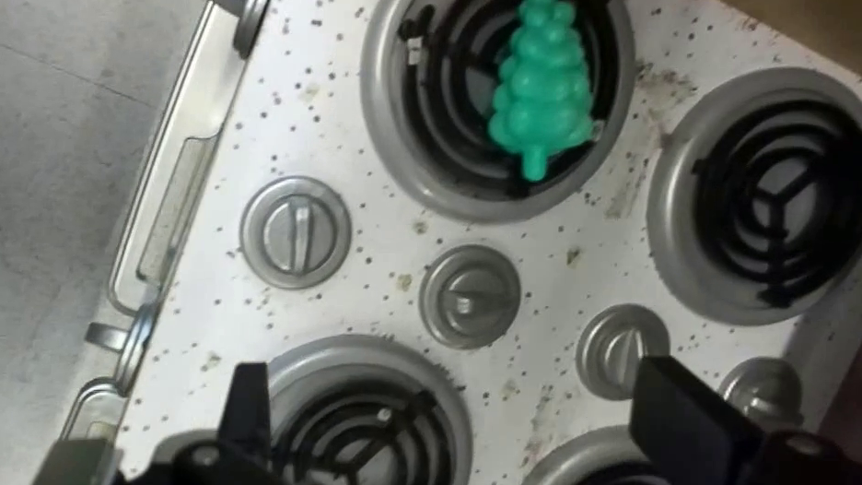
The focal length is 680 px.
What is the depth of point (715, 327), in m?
0.383
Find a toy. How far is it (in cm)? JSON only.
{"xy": [545, 80], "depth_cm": 28.3}
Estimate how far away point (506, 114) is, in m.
0.290
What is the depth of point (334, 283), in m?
0.335
